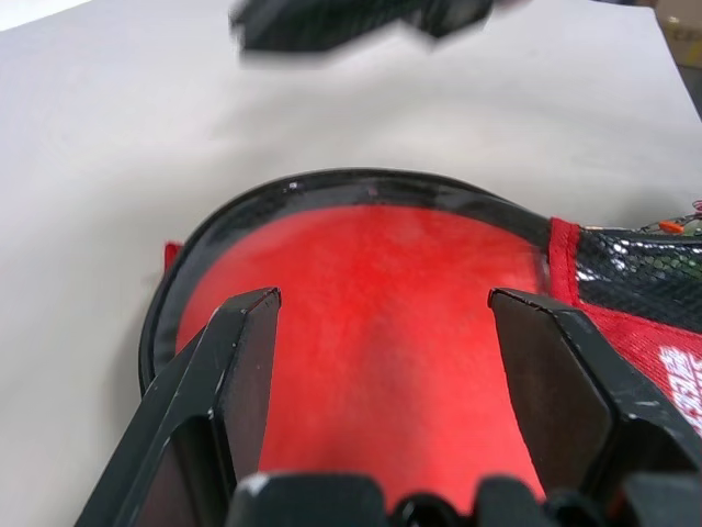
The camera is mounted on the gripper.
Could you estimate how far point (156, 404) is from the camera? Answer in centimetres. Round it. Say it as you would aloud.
six centimetres

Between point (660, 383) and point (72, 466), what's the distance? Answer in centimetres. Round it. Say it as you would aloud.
twenty centimetres

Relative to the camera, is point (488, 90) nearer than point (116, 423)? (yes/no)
no

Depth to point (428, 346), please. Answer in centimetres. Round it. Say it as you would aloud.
sixteen centimetres

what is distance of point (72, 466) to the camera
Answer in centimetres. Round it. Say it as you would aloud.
fourteen centimetres

